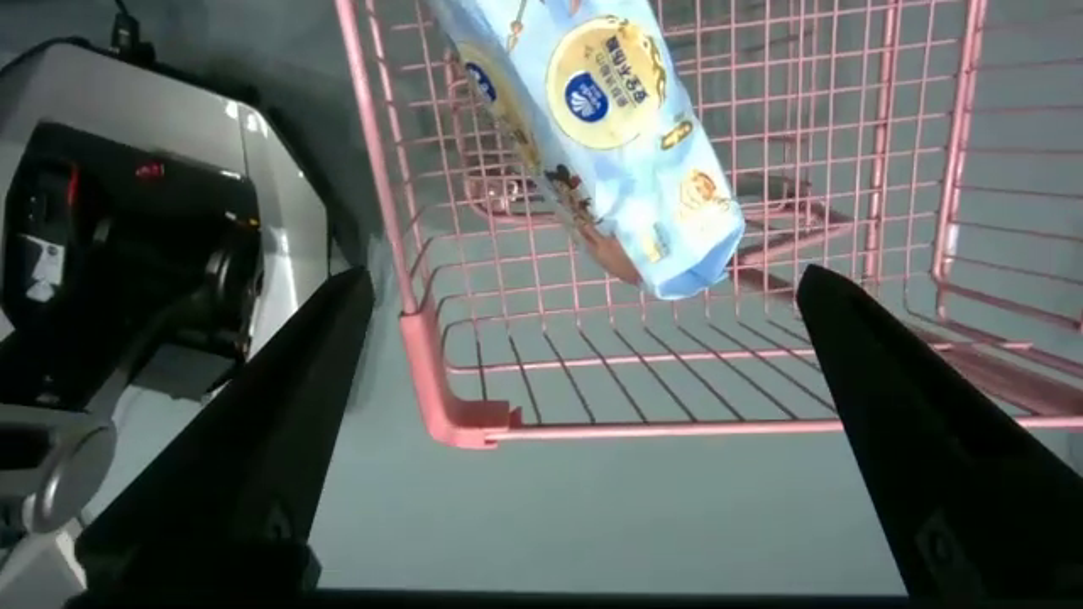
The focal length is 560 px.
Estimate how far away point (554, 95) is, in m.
0.261
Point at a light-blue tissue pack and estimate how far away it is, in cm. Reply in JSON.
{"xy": [566, 60], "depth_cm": 25.7}
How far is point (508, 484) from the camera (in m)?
1.207
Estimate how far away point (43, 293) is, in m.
0.814
